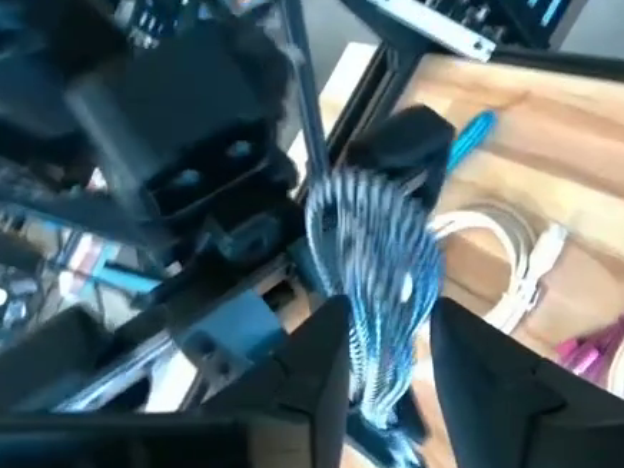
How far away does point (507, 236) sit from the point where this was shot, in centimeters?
40.6 centimeters.
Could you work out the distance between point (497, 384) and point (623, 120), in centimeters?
40.4 centimeters.
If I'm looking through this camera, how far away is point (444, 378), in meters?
0.091 meters.
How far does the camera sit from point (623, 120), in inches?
14.6 inches.
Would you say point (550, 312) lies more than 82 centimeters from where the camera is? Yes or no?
No.
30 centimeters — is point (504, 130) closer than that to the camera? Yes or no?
No.
